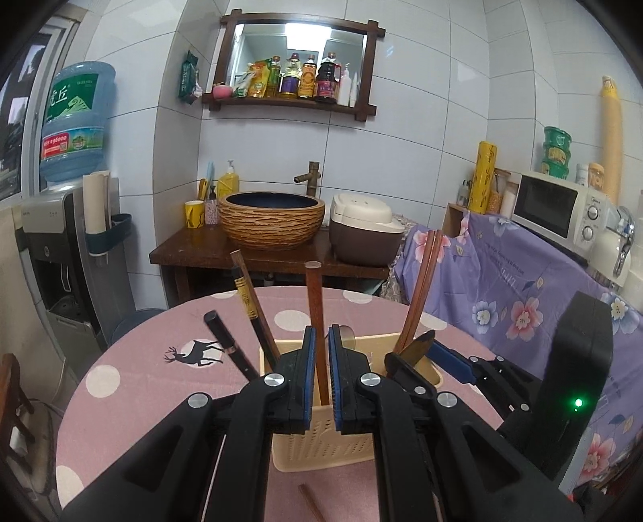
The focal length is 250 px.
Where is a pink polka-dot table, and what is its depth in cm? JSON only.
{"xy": [132, 386], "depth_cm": 25.2}
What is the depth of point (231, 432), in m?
0.053
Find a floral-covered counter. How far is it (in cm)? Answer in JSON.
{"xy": [521, 288], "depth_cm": 65.8}
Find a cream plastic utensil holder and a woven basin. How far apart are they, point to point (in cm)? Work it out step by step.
Cream plastic utensil holder: at (322, 449), depth ~ 18.4 cm
Woven basin: at (270, 220), depth ~ 70.2 cm
Difference across the image ~ 34.5 cm
Depth difference = 70.2 - 18.4 = 51.8 cm
Distance = sqrt(difference across the image**2 + depth difference**2) = sqrt(34.5**2 + 51.8**2) = 62.2 cm
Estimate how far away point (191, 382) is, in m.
0.296
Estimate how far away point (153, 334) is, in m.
0.361
